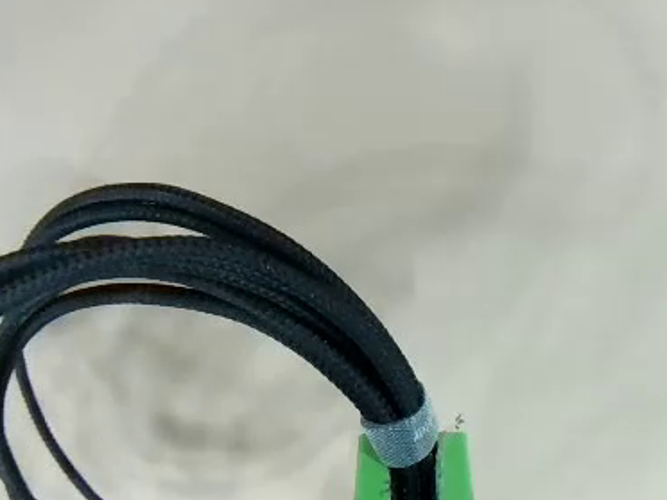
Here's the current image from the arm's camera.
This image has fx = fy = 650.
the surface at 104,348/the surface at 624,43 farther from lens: the surface at 104,348
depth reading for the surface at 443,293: 20 cm
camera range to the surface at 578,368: 21 cm
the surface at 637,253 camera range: 20 cm
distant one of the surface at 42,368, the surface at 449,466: the surface at 42,368
